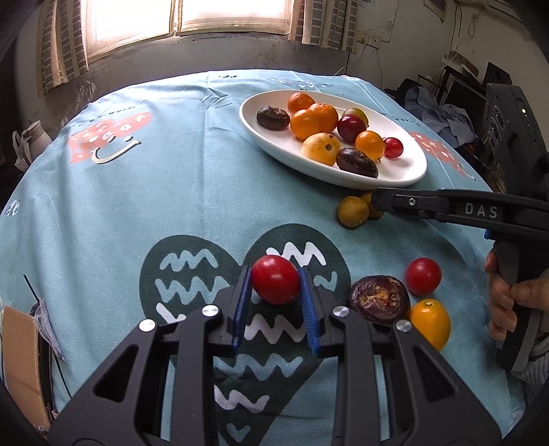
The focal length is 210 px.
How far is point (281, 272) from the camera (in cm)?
11.3
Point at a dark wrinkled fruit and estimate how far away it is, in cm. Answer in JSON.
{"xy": [379, 299], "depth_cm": 10.9}
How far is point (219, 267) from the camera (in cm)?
13.6
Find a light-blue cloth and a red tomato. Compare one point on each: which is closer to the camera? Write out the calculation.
Light-blue cloth: at (172, 178), depth ≈ 18.4 cm
Red tomato: at (275, 280), depth ≈ 11.1 cm
Compare the depths: 11.1 < 18.4
Answer: red tomato
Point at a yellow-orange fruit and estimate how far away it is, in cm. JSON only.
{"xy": [430, 323], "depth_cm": 9.0}
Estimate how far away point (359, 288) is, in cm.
12.1
